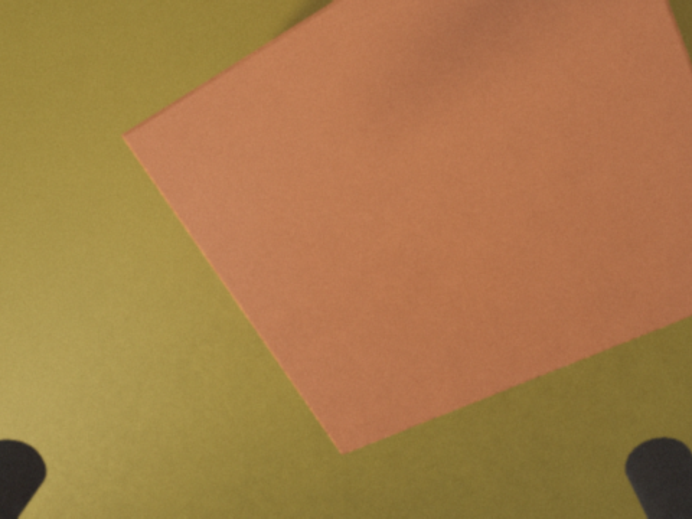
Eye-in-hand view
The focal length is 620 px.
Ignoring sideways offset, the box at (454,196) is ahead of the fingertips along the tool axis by 35 millimetres.
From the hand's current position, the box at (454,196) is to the right.
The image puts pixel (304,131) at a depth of 124 millimetres.
